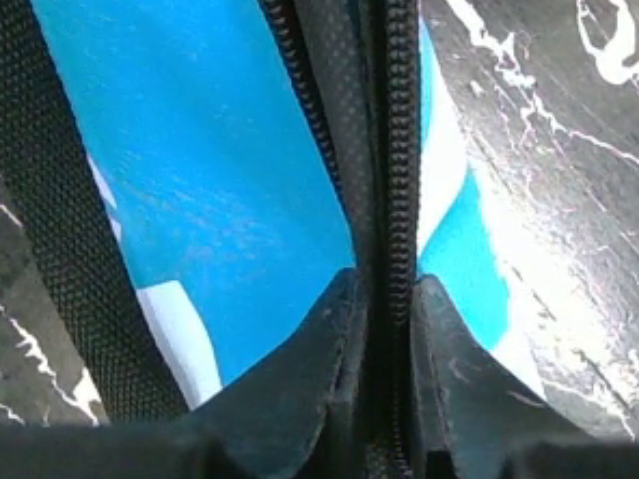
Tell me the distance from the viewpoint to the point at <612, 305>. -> about 293 millimetres
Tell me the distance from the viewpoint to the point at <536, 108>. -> about 283 millimetres
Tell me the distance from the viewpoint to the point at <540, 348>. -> about 294 millimetres
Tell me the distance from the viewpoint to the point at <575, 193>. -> about 287 millimetres
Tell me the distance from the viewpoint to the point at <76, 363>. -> about 288 millimetres
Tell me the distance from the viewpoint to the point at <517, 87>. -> about 281 millimetres
